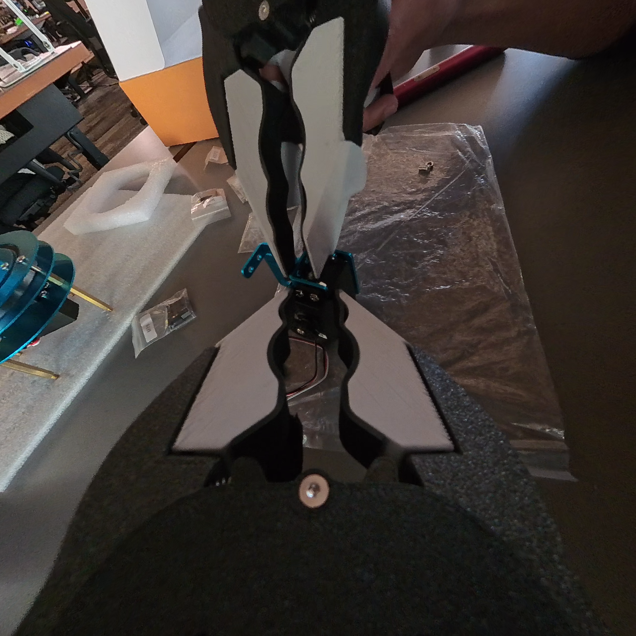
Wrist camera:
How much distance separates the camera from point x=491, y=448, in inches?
2.5 inches

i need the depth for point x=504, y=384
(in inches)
5.9 inches

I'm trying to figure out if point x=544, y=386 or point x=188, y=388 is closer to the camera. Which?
point x=188, y=388

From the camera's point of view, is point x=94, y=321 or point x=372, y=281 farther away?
point x=94, y=321

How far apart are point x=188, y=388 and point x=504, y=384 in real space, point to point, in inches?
6.3 inches

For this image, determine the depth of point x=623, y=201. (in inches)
7.2 inches

